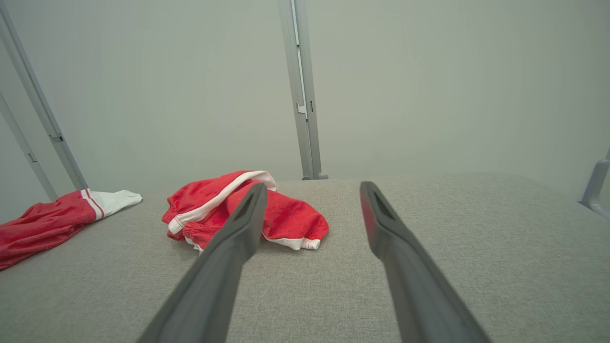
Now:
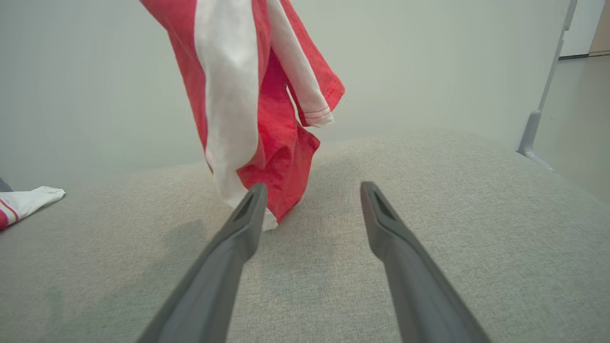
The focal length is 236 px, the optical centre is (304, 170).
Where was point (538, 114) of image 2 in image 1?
[606, 164]
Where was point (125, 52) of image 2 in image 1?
[202, 81]
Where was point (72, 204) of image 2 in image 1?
[149, 209]
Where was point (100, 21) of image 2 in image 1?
[186, 55]
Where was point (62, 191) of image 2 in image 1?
[139, 196]
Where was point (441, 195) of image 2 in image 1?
[501, 244]
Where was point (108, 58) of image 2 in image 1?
[187, 85]
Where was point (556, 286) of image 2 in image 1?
out of view
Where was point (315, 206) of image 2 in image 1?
hidden
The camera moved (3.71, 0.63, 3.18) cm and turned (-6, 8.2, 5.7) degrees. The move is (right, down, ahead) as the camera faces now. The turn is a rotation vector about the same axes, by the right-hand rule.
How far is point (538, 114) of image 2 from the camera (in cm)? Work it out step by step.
In image 1: (606, 164)
Lens distortion: too large to triangulate
Depth by eye ≈ 81.5 cm
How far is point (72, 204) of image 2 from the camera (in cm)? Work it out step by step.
In image 1: (149, 209)
Lens distortion: too large to triangulate
Depth by eye ≈ 41.2 cm
